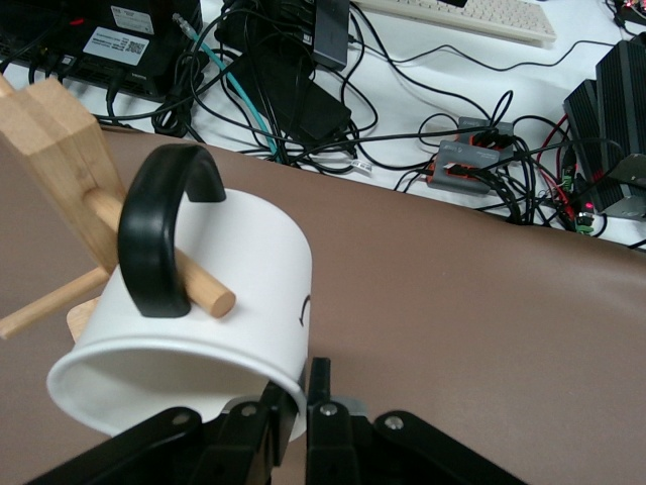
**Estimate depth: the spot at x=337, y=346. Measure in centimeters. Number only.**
45.7

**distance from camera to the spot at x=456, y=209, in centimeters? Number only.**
56.9

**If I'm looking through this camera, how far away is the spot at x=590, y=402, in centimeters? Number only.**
48.7

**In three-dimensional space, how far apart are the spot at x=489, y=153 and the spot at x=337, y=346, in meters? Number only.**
0.353

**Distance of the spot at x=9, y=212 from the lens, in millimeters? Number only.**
450

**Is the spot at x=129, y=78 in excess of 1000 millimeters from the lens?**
No

